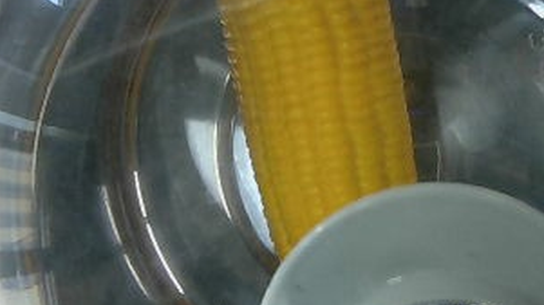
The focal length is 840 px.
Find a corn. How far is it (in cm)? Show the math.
Pixel: (318, 69)
Edges: (233, 80), (398, 50)
Size in the image = √((398 − 233)² + (80 − 50)²) = 168 px
Real size ≈ 4.8 cm
Depth = focal length × real size / size in the image = 840 × 4.8 / 168 = 24.0 cm
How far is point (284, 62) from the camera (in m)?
0.230
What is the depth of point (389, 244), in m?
0.158
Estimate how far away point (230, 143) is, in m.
0.270
